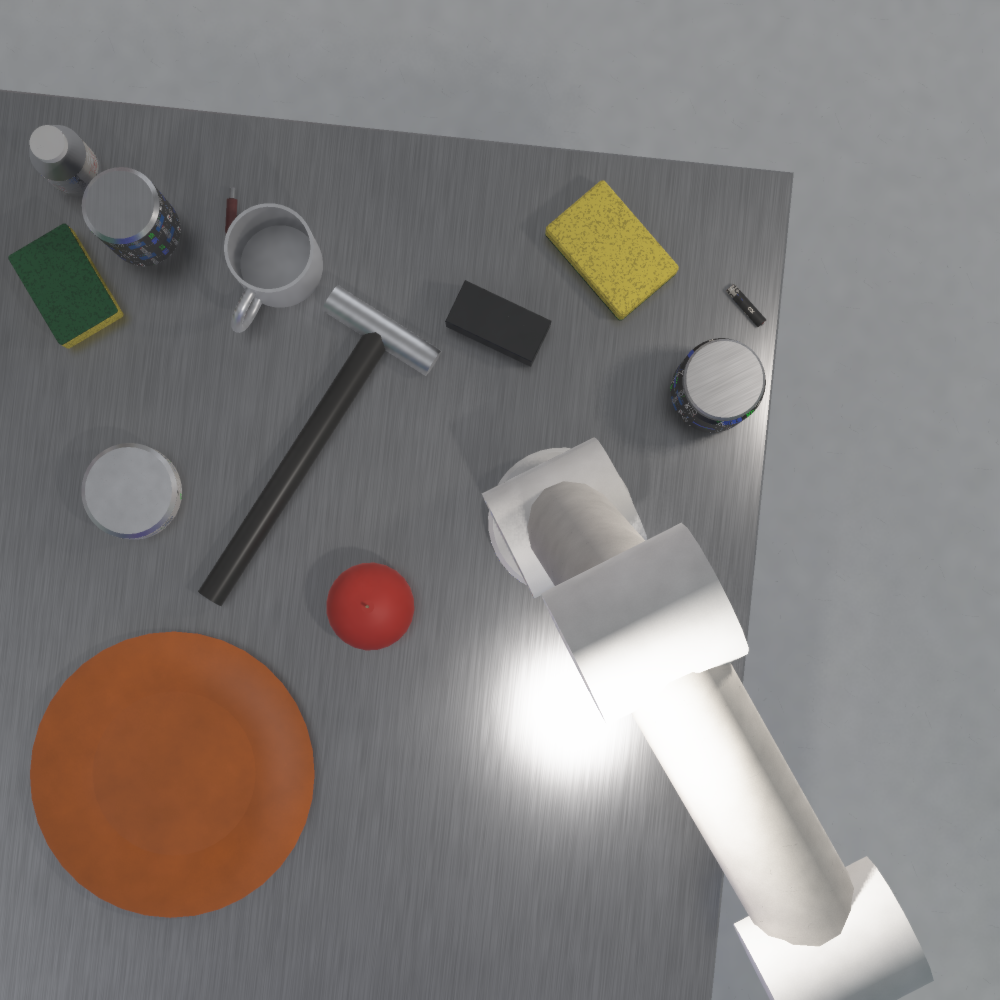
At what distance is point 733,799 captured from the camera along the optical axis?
4.442 feet

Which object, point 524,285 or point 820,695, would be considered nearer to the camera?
point 524,285

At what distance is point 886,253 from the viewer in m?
2.608

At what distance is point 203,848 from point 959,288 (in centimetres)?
132.8

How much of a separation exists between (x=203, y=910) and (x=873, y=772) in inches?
43.15

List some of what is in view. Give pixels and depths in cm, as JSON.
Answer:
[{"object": "can", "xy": [131, 216], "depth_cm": 169.1}, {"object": "bottle", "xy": [63, 159], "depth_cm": 171.7}]

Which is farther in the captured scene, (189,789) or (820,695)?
(820,695)

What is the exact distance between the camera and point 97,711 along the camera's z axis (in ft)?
5.853

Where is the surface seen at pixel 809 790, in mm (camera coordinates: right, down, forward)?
(398, 374, 2574)

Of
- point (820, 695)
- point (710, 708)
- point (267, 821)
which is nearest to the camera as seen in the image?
point (710, 708)

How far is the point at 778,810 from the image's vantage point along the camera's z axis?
4.473 ft

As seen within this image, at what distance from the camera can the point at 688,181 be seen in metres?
1.816

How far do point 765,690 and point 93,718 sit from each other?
1.065 metres

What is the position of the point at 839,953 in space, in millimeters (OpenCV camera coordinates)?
(235, 314, 1384)

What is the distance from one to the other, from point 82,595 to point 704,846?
0.601m

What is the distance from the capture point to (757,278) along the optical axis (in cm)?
181.2

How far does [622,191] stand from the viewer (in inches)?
71.48

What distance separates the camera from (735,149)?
2614 millimetres
